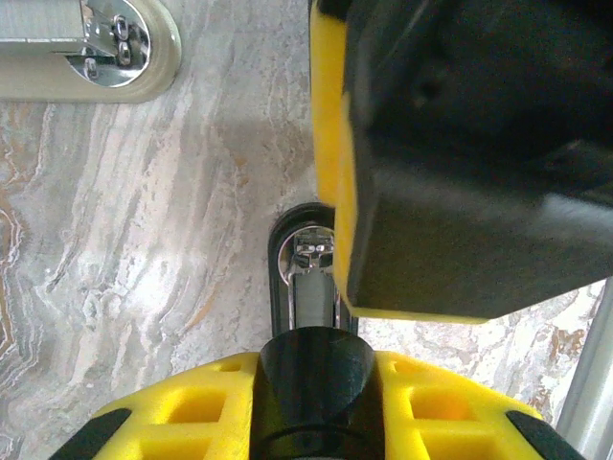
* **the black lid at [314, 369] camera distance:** 2.8 in
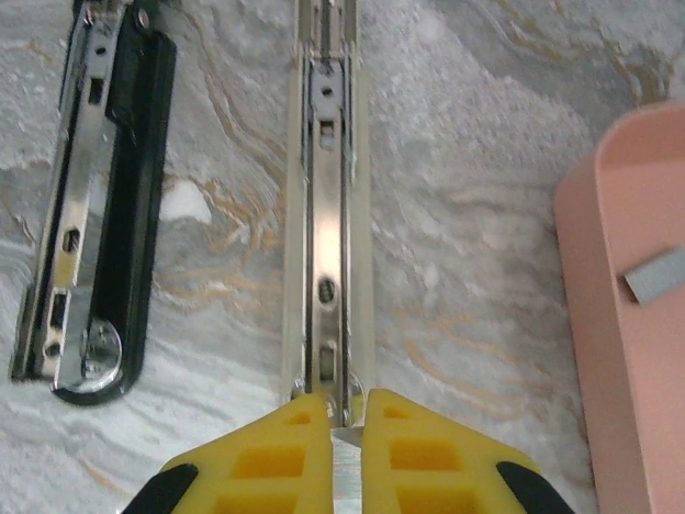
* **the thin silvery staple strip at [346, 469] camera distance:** 6.5 in
